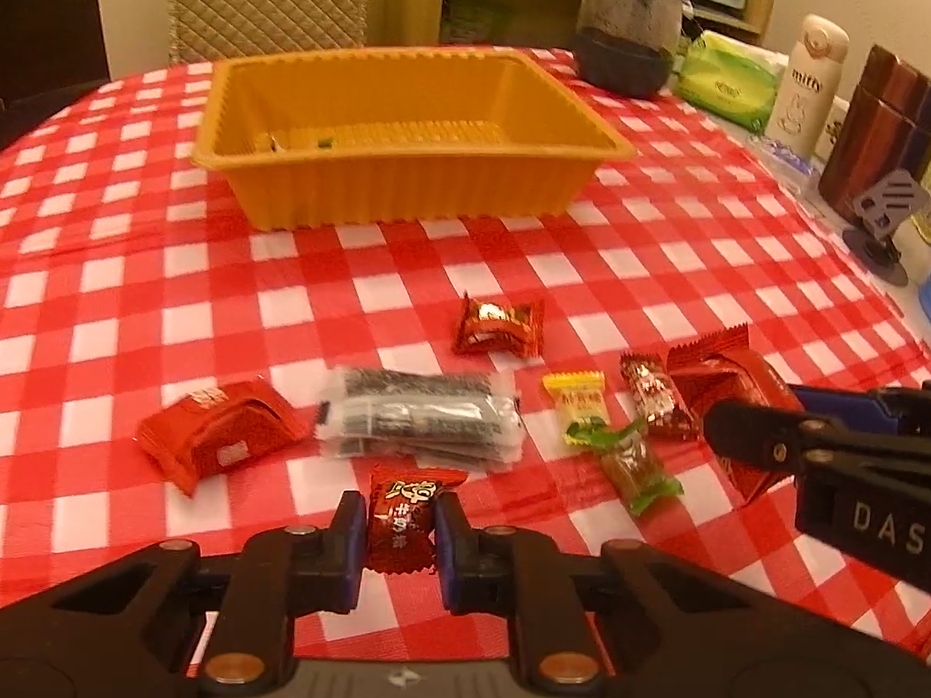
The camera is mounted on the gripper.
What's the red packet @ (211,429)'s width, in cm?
About 3.6 centimetres.

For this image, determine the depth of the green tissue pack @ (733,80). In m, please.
About 0.576 metres.

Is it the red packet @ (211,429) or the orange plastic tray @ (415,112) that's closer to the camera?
The red packet.

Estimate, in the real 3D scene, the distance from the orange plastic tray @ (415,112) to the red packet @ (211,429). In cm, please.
About 36.2 centimetres.

